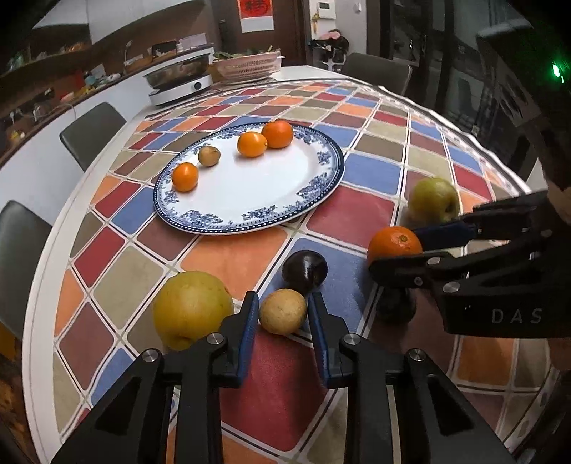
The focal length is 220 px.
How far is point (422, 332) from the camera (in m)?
0.118
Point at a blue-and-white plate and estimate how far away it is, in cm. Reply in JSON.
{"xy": [241, 195], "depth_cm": 20.9}
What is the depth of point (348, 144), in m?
0.270
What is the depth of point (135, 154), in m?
0.335
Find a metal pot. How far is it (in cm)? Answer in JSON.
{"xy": [169, 76], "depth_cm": 50.6}
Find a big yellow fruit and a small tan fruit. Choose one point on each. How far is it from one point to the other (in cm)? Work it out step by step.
Big yellow fruit: pixel (193, 303), depth ≈ 10.0 cm
Small tan fruit: pixel (282, 311), depth ≈ 11.3 cm
Offset in the image plane ≈ 4.5 cm
Depth offset = 11.3 - 10.0 = 1.3 cm
Total distance = sqrt(offset in the image plane^2 + depth offset^2) = sqrt(4.5^2 + 1.3^2) = 4.7 cm
